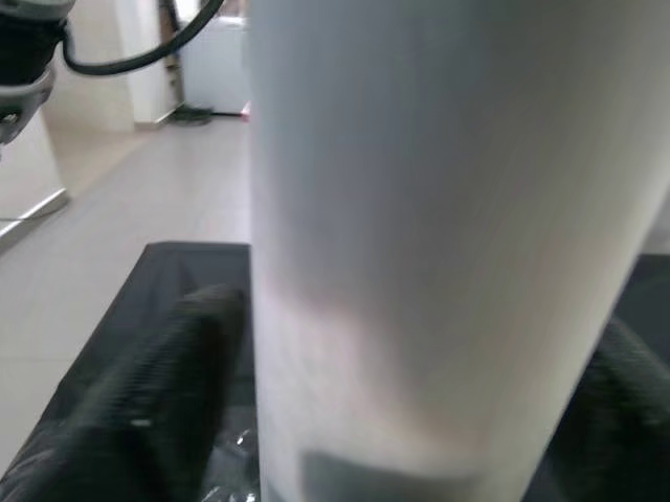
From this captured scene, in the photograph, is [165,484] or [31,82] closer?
[165,484]

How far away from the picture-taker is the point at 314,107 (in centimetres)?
4.7

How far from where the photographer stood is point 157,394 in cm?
6.1

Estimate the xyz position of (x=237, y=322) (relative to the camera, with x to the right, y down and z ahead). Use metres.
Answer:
(-0.019, 0.015, 0.084)

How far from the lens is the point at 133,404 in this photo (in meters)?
0.059

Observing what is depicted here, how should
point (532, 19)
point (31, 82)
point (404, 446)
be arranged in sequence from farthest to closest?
point (31, 82), point (404, 446), point (532, 19)

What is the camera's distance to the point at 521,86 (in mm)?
40

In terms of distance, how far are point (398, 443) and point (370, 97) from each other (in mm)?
48

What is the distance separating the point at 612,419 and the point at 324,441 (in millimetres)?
43

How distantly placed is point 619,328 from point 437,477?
3.8cm

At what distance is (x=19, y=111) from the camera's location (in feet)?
0.848

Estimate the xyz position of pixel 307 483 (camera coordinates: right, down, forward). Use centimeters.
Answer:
(-0.4, 4.0, 7.1)

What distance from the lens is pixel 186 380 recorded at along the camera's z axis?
0.068m

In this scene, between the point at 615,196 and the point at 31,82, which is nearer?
the point at 615,196

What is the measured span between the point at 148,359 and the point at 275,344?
20 millimetres

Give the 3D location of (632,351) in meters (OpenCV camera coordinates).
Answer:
(0.047, 0.016, 0.066)

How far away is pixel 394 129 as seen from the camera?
0.145 ft

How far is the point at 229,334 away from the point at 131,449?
0.089 ft

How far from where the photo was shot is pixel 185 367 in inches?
2.67

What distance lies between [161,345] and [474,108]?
58 millimetres

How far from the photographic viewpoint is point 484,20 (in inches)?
1.53

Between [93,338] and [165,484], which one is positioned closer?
[165,484]

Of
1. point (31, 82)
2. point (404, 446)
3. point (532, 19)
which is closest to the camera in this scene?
point (532, 19)
